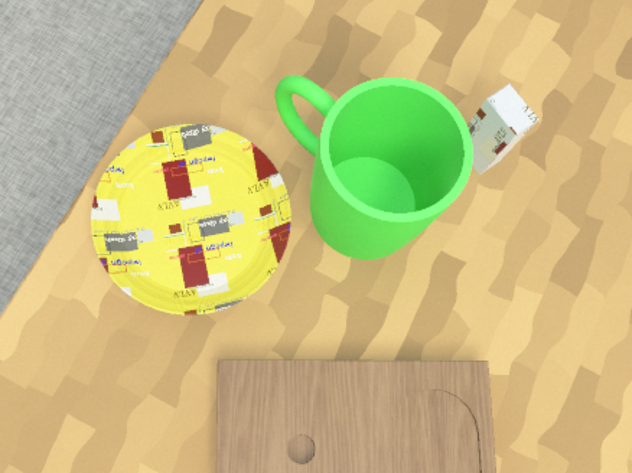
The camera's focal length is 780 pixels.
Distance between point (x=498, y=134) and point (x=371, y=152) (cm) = 7.7
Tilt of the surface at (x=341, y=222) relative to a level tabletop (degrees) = 88
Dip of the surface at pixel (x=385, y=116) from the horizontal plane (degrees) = 88
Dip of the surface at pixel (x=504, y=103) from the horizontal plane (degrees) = 1
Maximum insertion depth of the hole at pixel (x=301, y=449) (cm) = 0.8
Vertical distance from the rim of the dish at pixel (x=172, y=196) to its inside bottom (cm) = 1.4
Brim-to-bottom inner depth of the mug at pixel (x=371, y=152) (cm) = 9.4
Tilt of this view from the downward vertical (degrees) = 16
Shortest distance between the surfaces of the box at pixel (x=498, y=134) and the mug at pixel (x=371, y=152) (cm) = 3.5
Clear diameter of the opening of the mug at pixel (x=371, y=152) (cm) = 6.8
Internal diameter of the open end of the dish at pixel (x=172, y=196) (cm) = 11.6
